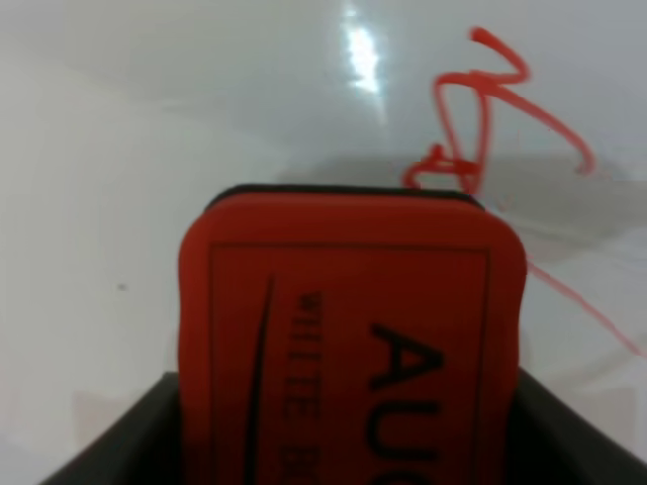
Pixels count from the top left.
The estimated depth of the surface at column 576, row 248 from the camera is one hundred ninety-two millimetres.
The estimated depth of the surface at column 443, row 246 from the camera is ninety-five millimetres.
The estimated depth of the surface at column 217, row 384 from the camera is ninety-eight millimetres.
